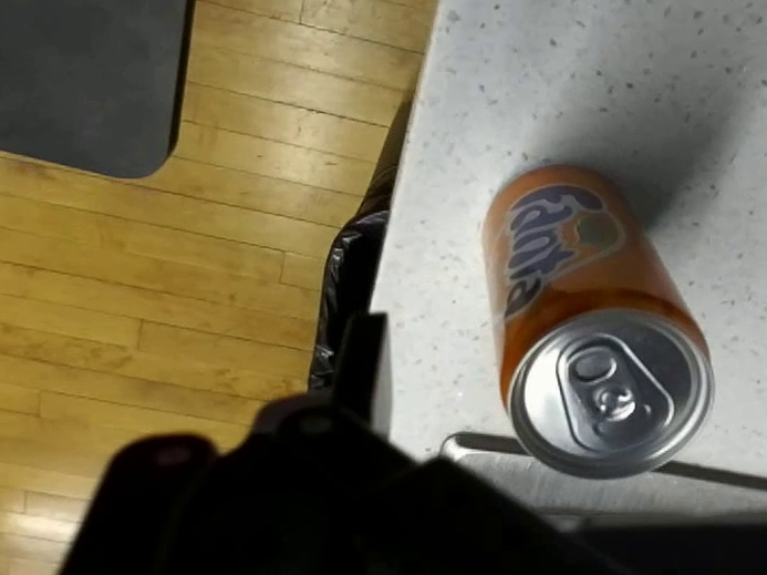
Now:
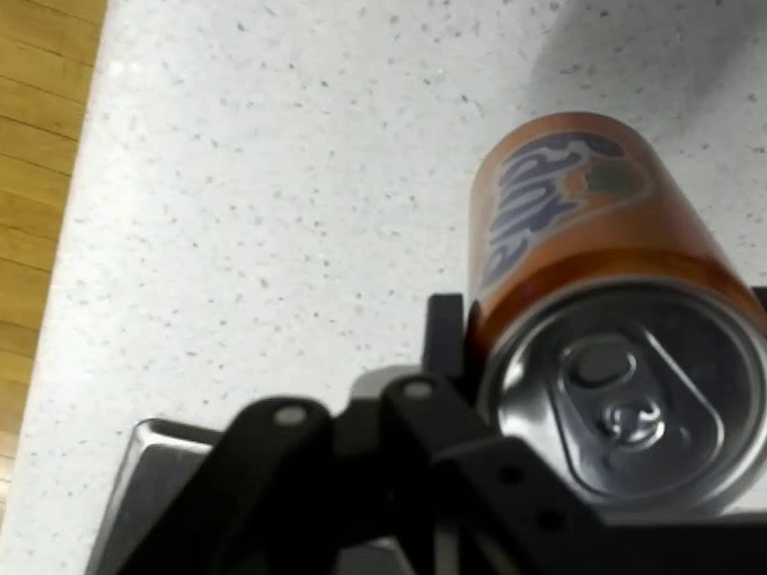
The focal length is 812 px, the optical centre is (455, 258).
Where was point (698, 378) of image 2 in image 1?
moved
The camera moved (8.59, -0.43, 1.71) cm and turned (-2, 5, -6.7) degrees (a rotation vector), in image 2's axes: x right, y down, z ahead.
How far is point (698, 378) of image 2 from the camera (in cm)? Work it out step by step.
Same point in image 1: it moved, so can't triangulate
Depth by eye ≈ 14.3 cm
